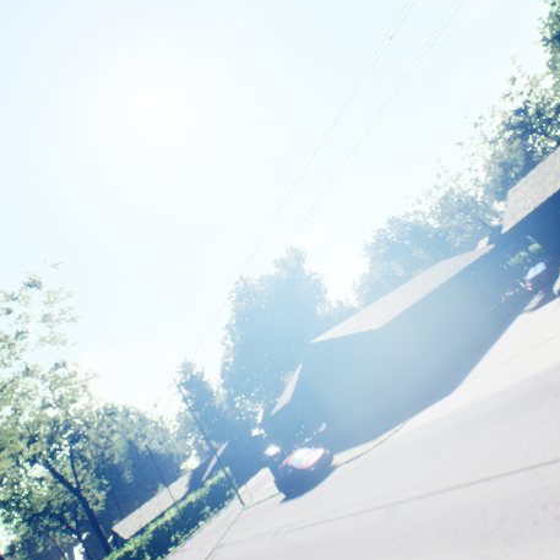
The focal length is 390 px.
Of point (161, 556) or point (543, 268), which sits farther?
point (161, 556)

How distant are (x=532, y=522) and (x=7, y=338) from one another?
26420 mm

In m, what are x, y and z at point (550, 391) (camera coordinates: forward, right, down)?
(10.79, 7.44, 2.99)

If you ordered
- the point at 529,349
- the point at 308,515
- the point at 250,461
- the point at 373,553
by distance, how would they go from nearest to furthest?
the point at 373,553 → the point at 529,349 → the point at 308,515 → the point at 250,461

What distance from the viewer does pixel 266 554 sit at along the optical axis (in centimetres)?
1655

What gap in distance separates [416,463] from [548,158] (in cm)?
2280

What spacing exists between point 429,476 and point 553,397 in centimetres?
404

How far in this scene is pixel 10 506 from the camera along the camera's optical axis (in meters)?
26.8

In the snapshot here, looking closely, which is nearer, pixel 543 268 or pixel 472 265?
pixel 543 268

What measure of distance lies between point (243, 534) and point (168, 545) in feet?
80.6

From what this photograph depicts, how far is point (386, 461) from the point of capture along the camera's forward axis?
1615 centimetres

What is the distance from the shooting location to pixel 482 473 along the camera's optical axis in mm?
9513

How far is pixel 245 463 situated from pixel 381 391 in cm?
4034

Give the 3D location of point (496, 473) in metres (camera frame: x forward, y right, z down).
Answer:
(9.02, 4.87, 4.26)

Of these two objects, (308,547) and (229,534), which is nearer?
(308,547)

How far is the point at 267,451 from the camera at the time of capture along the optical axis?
55149mm

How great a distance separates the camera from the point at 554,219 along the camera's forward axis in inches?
871

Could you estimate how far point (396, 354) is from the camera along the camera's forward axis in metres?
25.2

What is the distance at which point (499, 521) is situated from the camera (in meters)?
7.45

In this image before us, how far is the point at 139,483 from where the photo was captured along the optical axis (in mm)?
85470

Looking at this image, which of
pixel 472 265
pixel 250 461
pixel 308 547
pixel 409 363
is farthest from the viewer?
pixel 250 461

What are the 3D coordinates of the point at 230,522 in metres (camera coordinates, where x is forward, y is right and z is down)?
(31.34, -3.53, 17.87)

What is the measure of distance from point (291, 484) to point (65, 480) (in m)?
41.6
